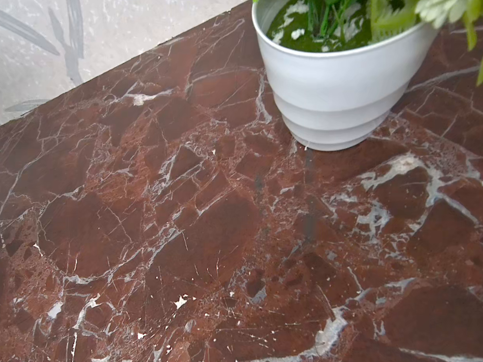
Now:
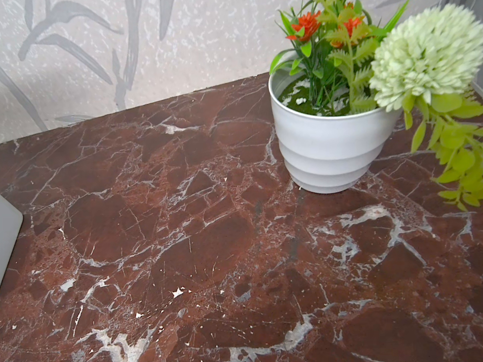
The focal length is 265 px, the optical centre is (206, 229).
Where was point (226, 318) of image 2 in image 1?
[242, 325]
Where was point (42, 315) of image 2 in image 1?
[34, 350]
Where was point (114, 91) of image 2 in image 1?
[64, 63]
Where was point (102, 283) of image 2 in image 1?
[93, 302]
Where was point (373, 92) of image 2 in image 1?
[411, 1]
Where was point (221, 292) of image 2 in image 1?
[231, 295]
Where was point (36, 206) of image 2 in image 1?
[3, 221]
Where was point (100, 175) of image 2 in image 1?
[67, 171]
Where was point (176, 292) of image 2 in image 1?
[179, 302]
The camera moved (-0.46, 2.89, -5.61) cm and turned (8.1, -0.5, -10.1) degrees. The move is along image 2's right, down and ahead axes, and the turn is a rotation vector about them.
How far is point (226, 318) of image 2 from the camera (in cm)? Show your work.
In image 1: (242, 325)
Lens distortion: small, but non-square pixels can throw off triangulation
Depth by eye ≈ 27.5 cm
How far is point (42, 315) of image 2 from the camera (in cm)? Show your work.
In image 1: (34, 350)
Lens distortion: small, but non-square pixels can throw off triangulation
Depth by eye ≈ 33.3 cm
